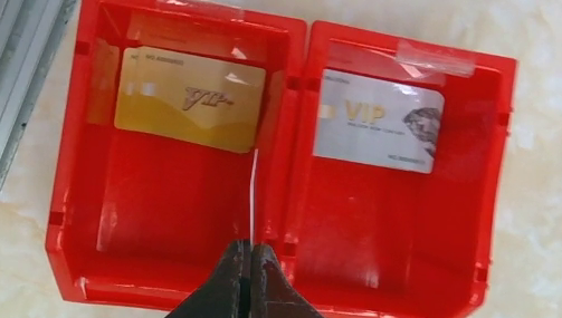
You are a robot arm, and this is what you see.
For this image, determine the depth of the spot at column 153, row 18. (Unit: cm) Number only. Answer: 26.4
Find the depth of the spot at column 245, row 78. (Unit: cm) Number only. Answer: 32.8
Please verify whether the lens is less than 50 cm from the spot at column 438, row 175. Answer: Yes.
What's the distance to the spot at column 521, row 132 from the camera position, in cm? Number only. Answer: 36.5
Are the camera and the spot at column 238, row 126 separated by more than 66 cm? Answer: No.
